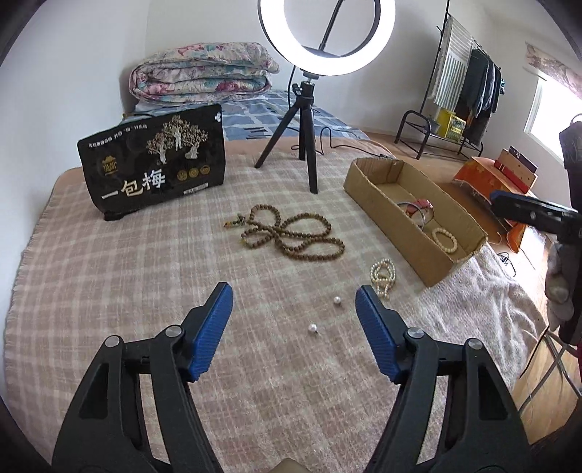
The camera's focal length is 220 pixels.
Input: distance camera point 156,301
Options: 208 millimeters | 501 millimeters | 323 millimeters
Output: 208 millimeters
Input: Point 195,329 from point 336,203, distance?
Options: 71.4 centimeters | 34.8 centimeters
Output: 34.8 centimeters
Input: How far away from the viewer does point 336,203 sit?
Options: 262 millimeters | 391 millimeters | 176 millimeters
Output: 391 millimeters
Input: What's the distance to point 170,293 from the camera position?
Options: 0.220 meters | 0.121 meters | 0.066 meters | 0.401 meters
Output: 0.220 meters
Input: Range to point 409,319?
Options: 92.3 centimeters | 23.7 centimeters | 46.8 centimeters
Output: 23.7 centimeters
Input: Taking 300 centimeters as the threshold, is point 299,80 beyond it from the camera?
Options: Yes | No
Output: No
